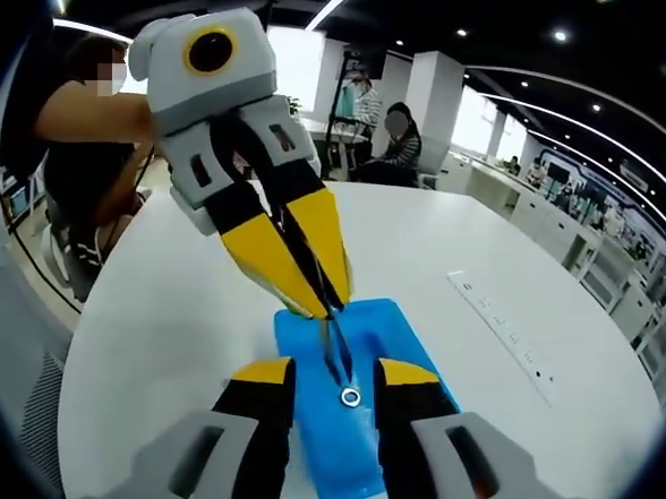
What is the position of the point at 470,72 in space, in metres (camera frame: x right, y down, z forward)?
(2.657, -3.463, 3.110)

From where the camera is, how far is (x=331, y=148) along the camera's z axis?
7.011 feet

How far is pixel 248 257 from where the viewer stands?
84 millimetres

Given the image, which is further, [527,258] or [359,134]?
[359,134]

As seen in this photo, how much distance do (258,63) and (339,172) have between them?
2.29m

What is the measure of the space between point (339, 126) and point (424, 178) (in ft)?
2.99

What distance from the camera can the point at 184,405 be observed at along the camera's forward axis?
0.481ft

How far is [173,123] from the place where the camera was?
0.318 ft

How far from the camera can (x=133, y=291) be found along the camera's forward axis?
9.12 inches

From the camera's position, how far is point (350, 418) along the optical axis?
17.0 centimetres

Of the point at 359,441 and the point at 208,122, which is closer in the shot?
the point at 208,122

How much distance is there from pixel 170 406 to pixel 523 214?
268.7 centimetres

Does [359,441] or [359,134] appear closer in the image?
[359,441]

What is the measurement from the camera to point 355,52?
1351 millimetres

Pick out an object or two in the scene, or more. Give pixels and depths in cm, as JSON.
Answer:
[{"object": "washer", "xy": [349, 397], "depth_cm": 18.7}]

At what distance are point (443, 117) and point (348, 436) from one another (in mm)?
4556

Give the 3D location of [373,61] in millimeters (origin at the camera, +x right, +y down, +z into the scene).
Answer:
(279, -1341, 1297)

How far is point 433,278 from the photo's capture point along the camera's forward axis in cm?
36.9
